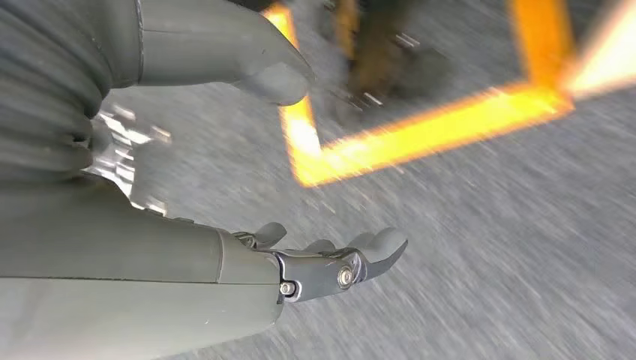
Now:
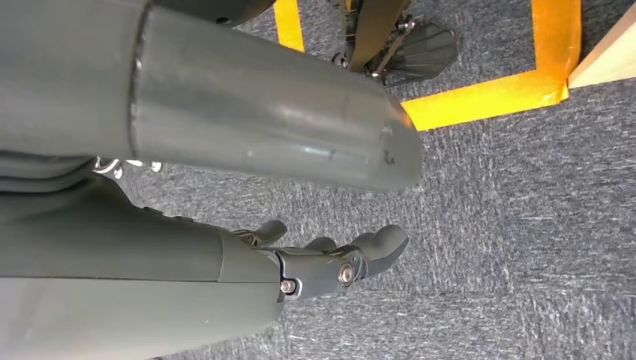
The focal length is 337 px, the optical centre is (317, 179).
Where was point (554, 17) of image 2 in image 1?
[547, 37]
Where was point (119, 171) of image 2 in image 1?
hidden
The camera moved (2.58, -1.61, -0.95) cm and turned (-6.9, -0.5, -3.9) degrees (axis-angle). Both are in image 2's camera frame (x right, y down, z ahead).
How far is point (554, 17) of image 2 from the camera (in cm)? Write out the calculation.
In image 1: (547, 37)
Lens distortion: small
Corrected for the turn = (547, 37) rotated by (6.9, 0.5, 3.9) degrees = (576, 3)
Disparity in x = 576 − 554 = 22 px
Pixels from centre = 576 − 317 = 259 px
Depth = (focal length × move right − pixels from centre × move ahead) / disparity = (337 × 2.58 − 259 × (-0.95)) / 22 = (869.46 − (-246.05)) / 22 = 1115.51 / 22 = 50.7 cm
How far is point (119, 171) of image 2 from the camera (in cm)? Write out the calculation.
In image 1: hidden, so can't triangulate
Estimated depth ≈ 101.6 cm
